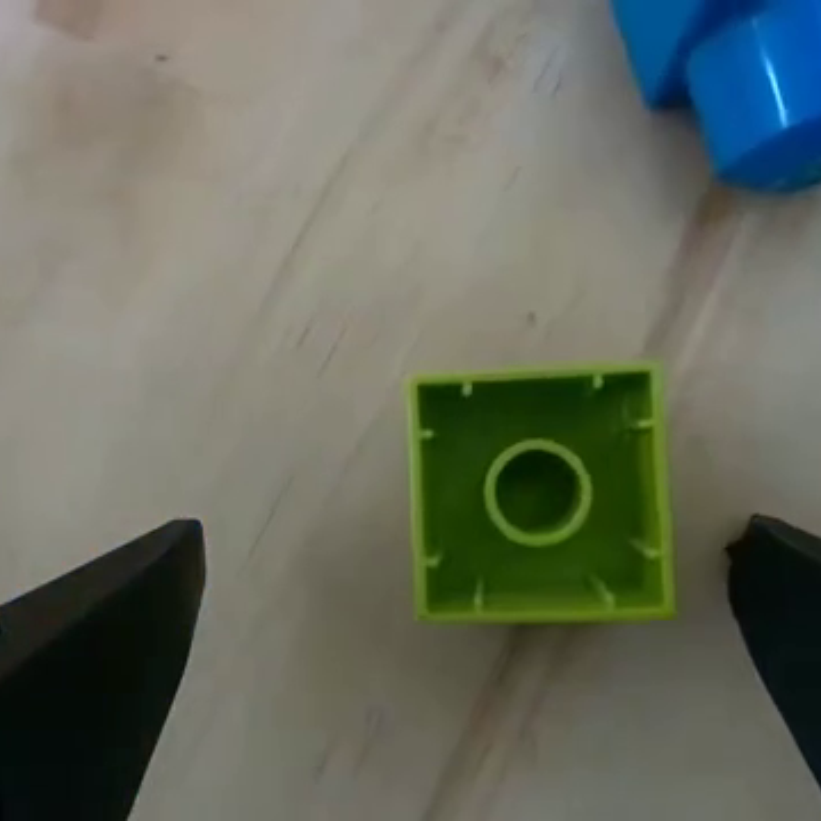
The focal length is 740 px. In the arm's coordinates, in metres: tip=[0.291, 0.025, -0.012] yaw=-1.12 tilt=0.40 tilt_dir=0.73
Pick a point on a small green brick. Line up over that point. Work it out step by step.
Small green brick: at (539, 457)
Spot straight below the gripper: (469, 546)
Error right in the picture ≈ 0.010 m
Error up in the picture ≈ 0.013 m
Picture right, in the arm's axes = (cos(yaw), sin(yaw)) = (cos(-1.12), sin(-1.12)) = (0.436, -0.900)
Picture up, in the arm's axes = (-sin(yaw), cos(yaw)) = (0.900, 0.436)
Move = error right × picture right + error up × picture up = 0.010 × (0.436, -0.900) + 0.013 × (0.900, 0.436) = (0.016, -0.003) m
Goal = tip + move = (0.291, 0.025) + (0.016, -0.003) = (0.307, 0.022) m
Length of the move = √(0.016² + (-0.003)²) = 0.016 m
Lined up before the move (within 0.02 m)? 0.016 < 0.02, so yes
